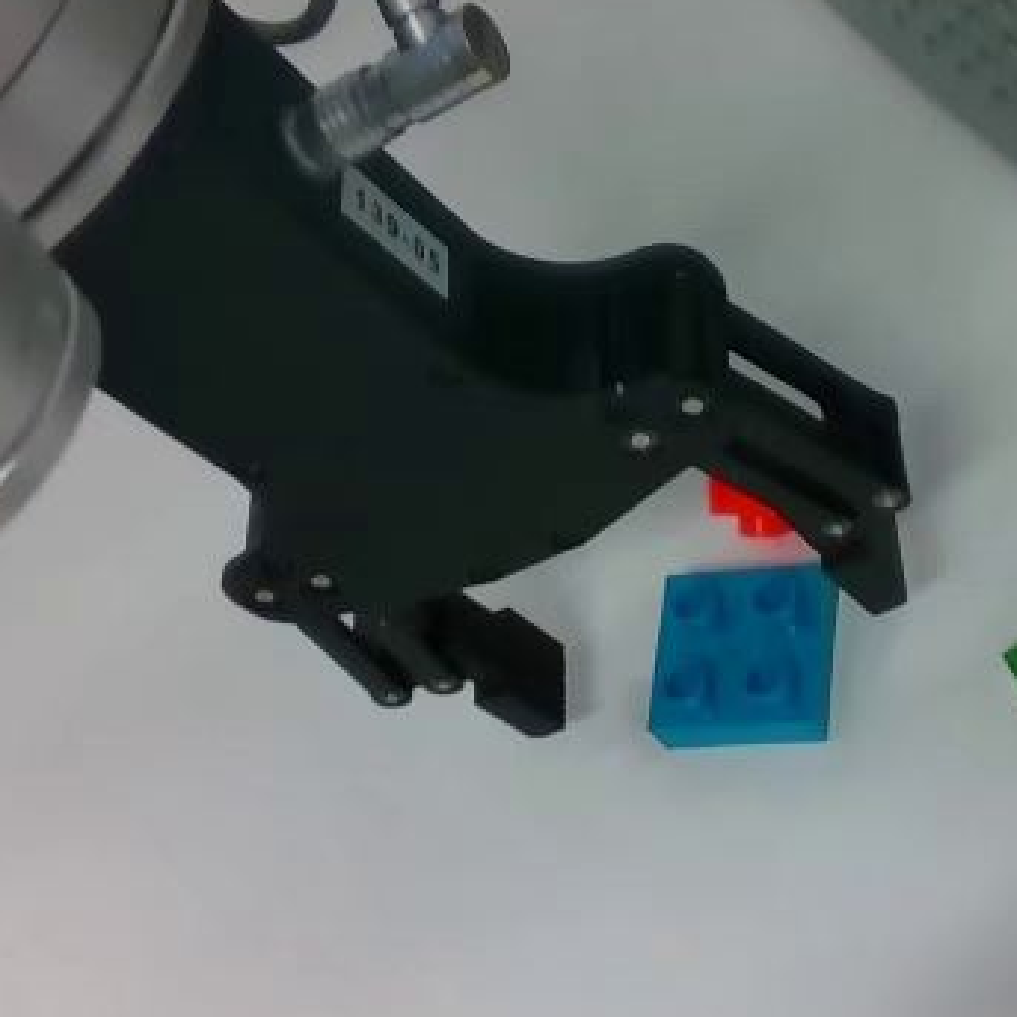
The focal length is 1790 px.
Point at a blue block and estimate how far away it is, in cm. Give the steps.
Pixel: (748, 638)
Edges: (659, 655), (831, 655)
Span in the image = 831 - 659 = 172 px
True span ≈ 3.2 cm
Distance from the camera = focal length × true span / span in the image = 1790 × 3.2 / 172 = 33.3 cm
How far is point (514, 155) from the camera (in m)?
0.413
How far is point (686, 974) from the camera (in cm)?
30.4
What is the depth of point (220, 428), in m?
0.243
